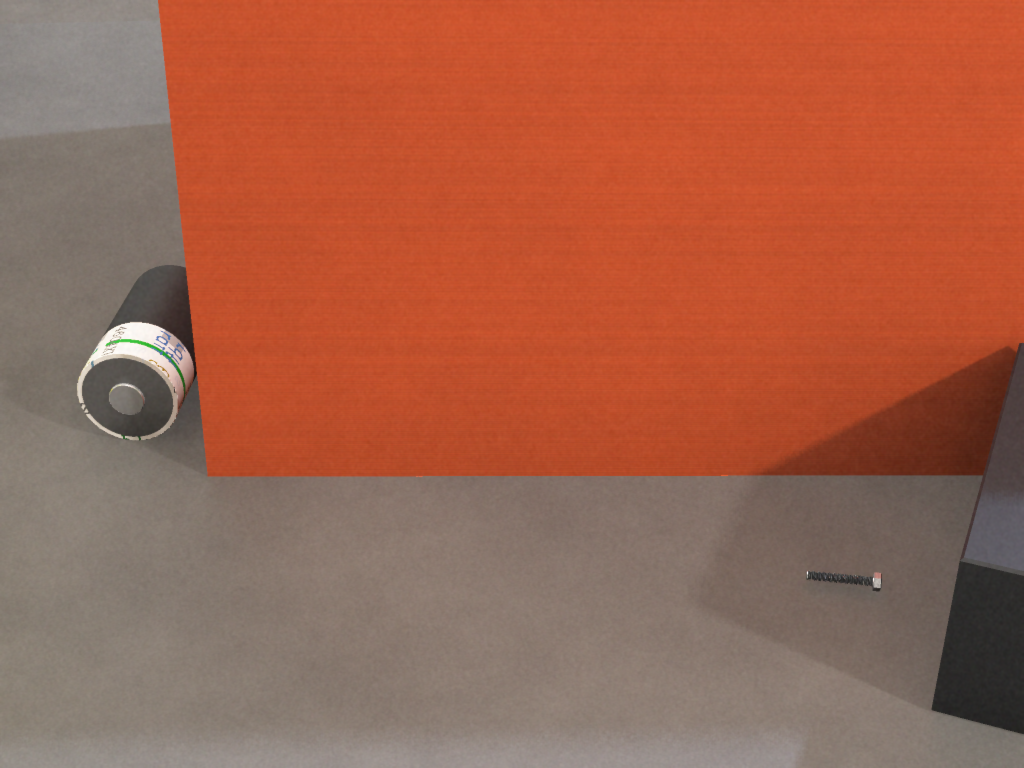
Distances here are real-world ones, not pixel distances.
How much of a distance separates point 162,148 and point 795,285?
1.162ft

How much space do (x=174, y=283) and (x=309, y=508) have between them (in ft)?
0.343

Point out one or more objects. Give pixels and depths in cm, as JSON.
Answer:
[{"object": "battery", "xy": [143, 359], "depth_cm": 52.2}]

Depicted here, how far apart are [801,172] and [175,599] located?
0.706 feet

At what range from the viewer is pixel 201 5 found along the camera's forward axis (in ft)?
1.451

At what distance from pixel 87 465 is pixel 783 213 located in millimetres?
231

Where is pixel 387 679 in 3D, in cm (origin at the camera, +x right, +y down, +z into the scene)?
(-3.3, 7.9, 44.3)

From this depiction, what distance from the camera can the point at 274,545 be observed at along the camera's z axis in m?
0.492

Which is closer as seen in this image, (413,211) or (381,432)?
(413,211)

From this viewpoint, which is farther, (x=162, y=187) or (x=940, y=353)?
(x=162, y=187)

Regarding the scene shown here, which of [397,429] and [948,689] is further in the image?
[397,429]

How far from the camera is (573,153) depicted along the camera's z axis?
18.37 inches

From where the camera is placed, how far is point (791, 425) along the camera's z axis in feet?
1.693

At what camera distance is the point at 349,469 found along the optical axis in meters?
0.522

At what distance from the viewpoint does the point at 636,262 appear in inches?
19.10

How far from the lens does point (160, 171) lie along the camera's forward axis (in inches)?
28.28

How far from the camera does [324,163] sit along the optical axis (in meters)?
0.467

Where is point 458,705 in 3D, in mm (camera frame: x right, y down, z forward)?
(-14, 84, 434)
